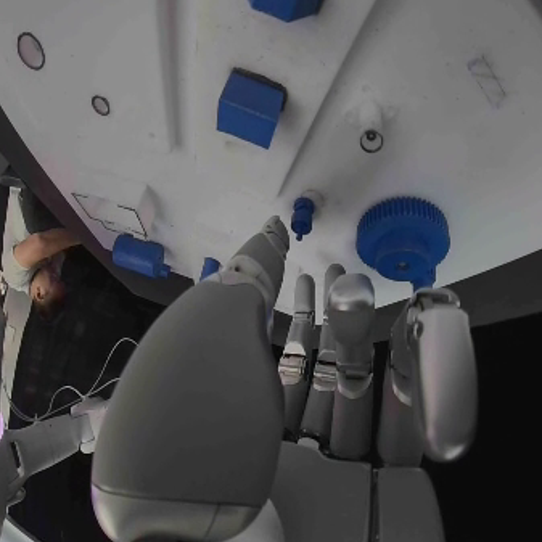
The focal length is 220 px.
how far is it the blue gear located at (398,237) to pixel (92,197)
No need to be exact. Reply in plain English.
The direct distance between the blue gear located at (398,237) and pixel (92,197) works out to 21 centimeters.
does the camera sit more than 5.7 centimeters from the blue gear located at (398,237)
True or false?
True
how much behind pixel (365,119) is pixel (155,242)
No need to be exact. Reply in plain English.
Seen from the camera, pixel (155,242) lies further off than pixel (365,119) by about 15 centimeters.
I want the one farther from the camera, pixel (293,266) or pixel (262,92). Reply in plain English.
Measured from the camera, the farther of pixel (293,266) and pixel (262,92) is pixel (293,266).
